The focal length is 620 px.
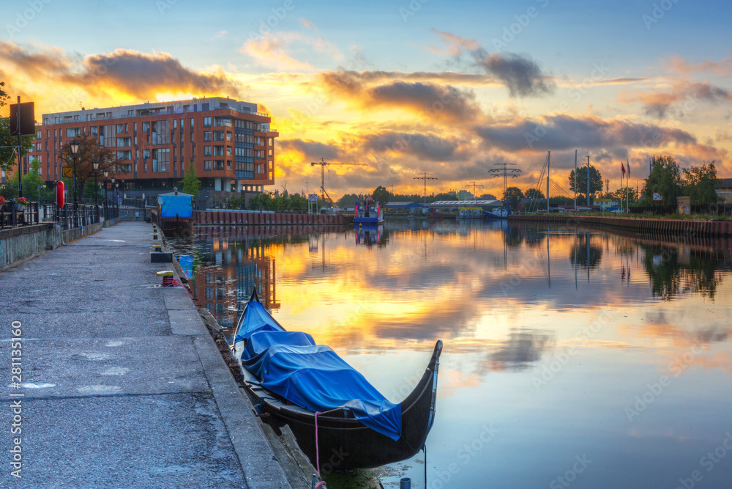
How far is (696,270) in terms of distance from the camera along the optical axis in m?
35.0

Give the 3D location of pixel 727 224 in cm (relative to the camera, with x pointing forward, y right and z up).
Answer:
(6300, 3660, 200)

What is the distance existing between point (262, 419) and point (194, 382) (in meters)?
1.36

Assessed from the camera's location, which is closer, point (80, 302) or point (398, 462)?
point (398, 462)

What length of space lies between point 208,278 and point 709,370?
73.3ft

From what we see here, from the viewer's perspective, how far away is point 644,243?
194 ft

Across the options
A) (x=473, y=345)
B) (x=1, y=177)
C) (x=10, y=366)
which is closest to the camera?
(x=10, y=366)

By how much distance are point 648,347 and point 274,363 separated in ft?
36.2

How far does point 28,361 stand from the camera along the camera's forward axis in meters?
8.53

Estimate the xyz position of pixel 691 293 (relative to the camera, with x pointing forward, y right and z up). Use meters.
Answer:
(26.47, 13.85, -2.09)

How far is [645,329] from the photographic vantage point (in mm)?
18906

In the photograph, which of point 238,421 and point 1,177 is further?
point 1,177

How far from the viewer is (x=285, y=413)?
28.4ft

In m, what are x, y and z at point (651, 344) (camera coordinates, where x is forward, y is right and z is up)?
(16.89, 7.77, -2.70)

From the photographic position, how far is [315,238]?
2918 inches

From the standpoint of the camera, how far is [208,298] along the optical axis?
2386 centimetres

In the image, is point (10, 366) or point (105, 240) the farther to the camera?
point (105, 240)

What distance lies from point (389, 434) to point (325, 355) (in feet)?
8.09

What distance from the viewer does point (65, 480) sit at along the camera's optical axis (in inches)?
196

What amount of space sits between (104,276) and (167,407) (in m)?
12.8

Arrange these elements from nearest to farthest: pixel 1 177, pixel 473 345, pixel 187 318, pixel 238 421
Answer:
1. pixel 238 421
2. pixel 187 318
3. pixel 473 345
4. pixel 1 177

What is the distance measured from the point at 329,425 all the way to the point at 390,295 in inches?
726

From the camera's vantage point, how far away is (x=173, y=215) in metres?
71.2
